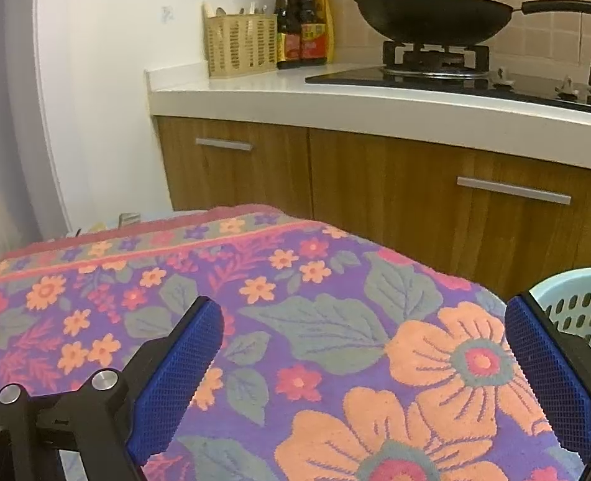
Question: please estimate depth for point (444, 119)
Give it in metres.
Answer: 0.402 metres.

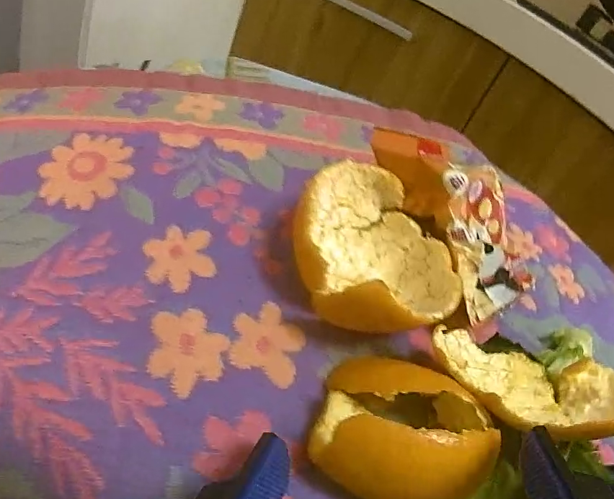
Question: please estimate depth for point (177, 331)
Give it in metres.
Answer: 0.147 metres.

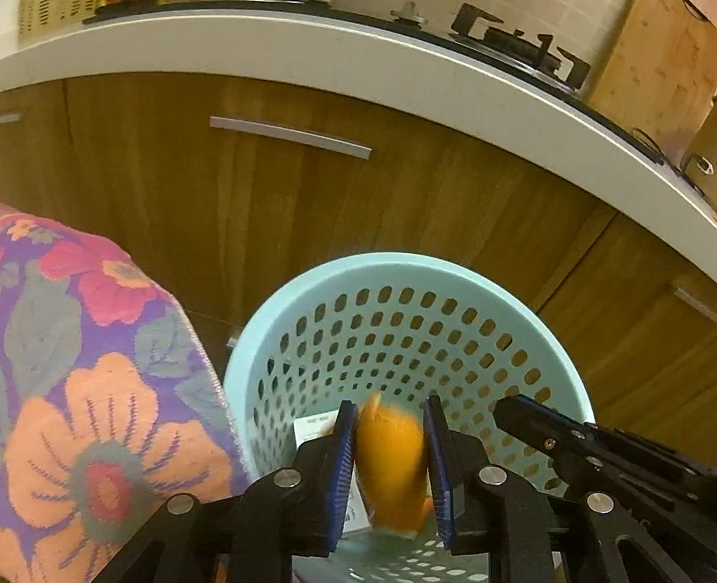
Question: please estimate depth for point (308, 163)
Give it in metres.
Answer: 0.295 metres.

